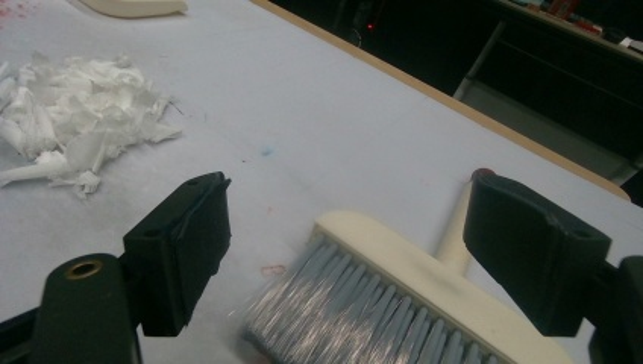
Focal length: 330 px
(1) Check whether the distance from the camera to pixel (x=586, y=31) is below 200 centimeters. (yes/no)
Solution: yes
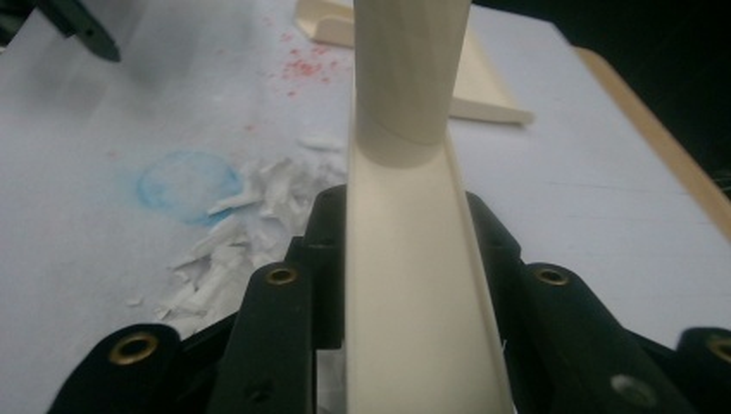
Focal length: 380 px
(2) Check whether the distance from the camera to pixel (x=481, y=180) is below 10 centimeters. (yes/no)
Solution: no
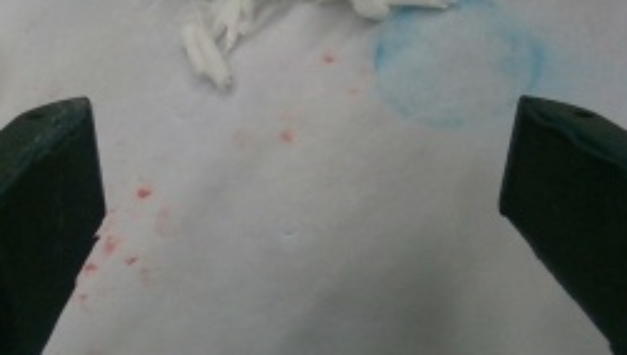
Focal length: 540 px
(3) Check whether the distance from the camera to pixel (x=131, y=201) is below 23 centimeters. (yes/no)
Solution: yes
